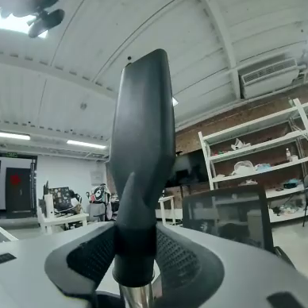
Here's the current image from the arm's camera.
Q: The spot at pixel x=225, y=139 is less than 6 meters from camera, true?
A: yes
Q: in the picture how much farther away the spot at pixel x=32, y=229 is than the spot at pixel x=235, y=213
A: 1.65 meters
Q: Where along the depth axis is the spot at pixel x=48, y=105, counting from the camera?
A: 1.99 meters
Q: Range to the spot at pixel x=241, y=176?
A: 1.96 meters
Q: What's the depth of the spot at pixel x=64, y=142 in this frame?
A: 3.75 meters
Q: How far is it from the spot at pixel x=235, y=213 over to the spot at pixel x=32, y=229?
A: 4.99 meters
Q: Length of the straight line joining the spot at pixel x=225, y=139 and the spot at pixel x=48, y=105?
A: 4.11 meters
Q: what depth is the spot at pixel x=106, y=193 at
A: 2.21 meters
